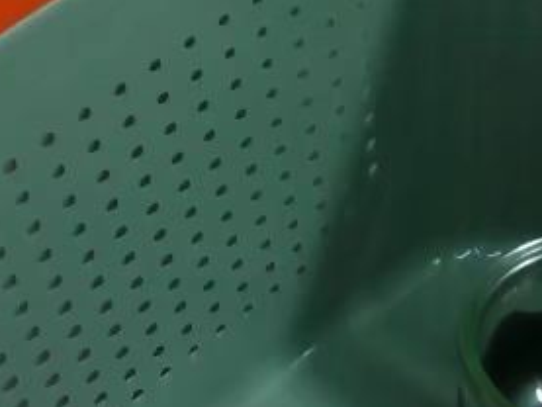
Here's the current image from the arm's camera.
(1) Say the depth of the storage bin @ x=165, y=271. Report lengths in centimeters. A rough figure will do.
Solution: 30 cm
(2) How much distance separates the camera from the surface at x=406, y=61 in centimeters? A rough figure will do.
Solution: 33 cm
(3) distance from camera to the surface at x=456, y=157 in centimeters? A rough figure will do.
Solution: 36 cm
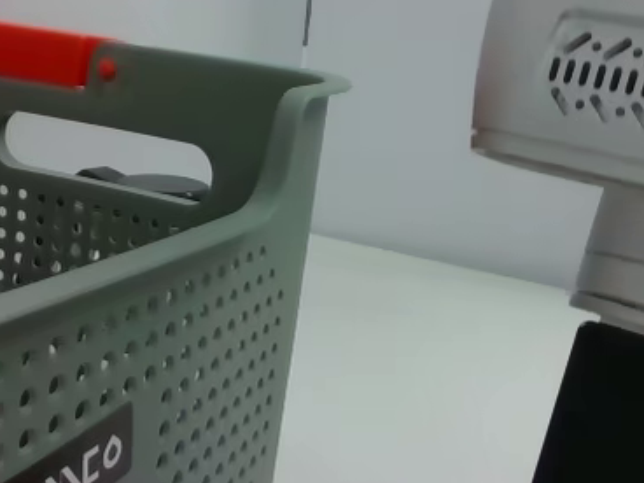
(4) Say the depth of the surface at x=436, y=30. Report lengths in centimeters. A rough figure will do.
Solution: 87 cm
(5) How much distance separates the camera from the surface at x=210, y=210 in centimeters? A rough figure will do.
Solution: 44 cm
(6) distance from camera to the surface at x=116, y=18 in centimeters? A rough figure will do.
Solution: 67 cm
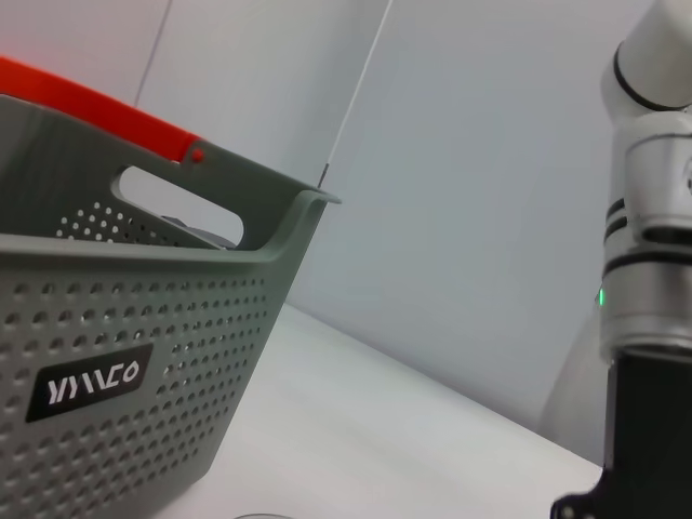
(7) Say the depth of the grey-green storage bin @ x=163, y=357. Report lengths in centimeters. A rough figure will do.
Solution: 29 cm
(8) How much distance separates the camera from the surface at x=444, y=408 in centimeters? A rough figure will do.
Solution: 74 cm
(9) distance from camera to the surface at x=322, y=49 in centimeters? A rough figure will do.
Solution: 80 cm
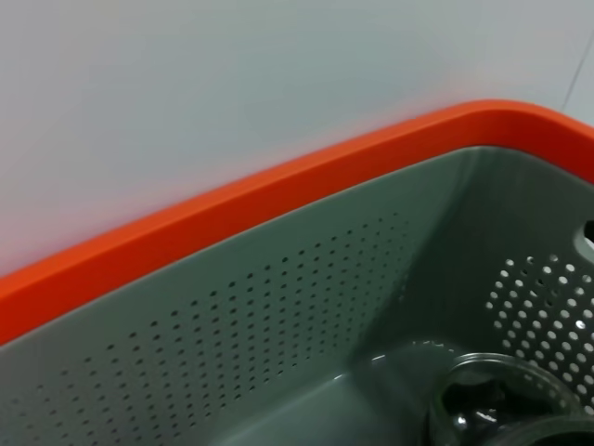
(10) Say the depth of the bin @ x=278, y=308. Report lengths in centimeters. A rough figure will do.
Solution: 30 cm
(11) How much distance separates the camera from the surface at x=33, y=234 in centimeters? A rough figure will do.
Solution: 21 cm
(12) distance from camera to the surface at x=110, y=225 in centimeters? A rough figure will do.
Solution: 22 cm
